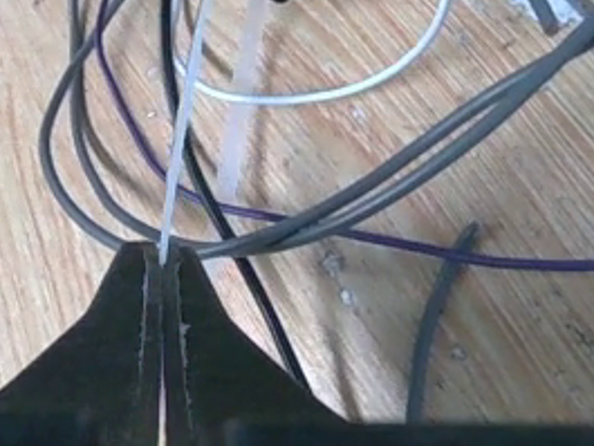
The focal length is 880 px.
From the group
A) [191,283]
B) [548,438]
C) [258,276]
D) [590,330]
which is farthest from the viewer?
[258,276]

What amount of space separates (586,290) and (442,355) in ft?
0.089

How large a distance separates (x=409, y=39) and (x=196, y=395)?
0.370 ft

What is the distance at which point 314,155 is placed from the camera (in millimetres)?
184

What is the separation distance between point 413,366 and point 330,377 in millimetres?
18

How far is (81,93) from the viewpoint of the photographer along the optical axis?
22.4 centimetres

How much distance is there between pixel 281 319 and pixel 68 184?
0.074 m

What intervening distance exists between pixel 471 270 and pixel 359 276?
0.87 inches

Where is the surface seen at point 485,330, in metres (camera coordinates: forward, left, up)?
(0.161, -0.032, -0.019)

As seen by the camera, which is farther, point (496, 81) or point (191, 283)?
point (496, 81)

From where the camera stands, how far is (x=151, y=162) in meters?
0.207

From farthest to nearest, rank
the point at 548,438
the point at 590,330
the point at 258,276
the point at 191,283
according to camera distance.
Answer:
the point at 258,276
the point at 590,330
the point at 191,283
the point at 548,438

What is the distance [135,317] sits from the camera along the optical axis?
106 mm

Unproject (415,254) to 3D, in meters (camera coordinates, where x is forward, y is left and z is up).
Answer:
(0.169, -0.022, -0.006)

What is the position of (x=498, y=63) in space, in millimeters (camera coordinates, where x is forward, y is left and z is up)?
(168, -37, 30)

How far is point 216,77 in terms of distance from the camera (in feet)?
0.662

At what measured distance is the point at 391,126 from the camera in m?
0.176

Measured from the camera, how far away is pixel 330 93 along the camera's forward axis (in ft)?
0.602

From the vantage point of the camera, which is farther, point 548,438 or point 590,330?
point 590,330

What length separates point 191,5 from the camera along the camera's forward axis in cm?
20.9

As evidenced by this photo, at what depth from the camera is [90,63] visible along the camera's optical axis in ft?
0.736

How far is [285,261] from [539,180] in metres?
0.053
